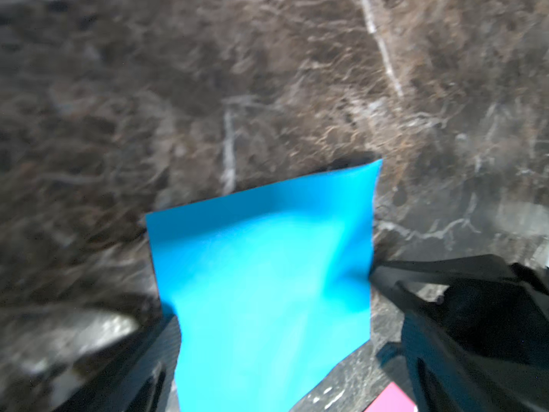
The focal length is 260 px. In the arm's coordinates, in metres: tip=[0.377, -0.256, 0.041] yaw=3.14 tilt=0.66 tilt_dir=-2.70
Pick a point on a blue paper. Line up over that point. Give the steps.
Blue paper: at (263, 257)
Spot straight below the gripper: (257, 293)
Gap right in the picture ≈ 0.003 m
Gap up in the picture ≈ 0.016 m
Picture right, in the arm's axes = (cos(yaw), sin(yaw)) = (cos(3.14), sin(3.14)) = (-1.000, 0.002)
Picture up, in the arm's axes = (-sin(yaw), cos(yaw)) = (-0.002, -1.000)
Move = gap right × picture right + gap up × picture up = 0.003 × (-1.000, 0.002) + 0.016 × (-0.002, -1.000) = (-0.003, -0.016) m
Target = tip + move = (0.377, -0.256) + (-0.003, -0.016) = (0.374, -0.272) m
Distance to move = √((-0.003)² + (-0.016)²) = 0.016 m
Lined up before moving (within 0.02 m)? 0.016 < 0.02, so yes
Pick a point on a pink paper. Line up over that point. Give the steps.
Pink paper: at (391, 396)
Spot straight below the gripper: (257, 293)
Gap right in the picture ≈ 0.120 m
Gap up in the picture ≈ -0.137 m
Picture right, in the arm's axes = (cos(yaw), sin(yaw)) = (cos(3.14), sin(3.14)) = (-1.000, 0.002)
Picture up, in the arm's axes = (-sin(yaw), cos(yaw)) = (-0.002, -1.000)
Move = gap right × picture right + gap up × picture up = 0.120 × (-1.000, 0.002) + (-0.137) × (-0.002, -1.000) = (-0.120, 0.137) m
Target = tip + move = (0.377, -0.256) + (-0.120, 0.137) = (0.257, -0.119) m
Distance to move = √((-0.120)² + 0.137²) = 0.182 m
Lined up before moving (within 0.02 m)? 0.182 ≥ 0.02, so no
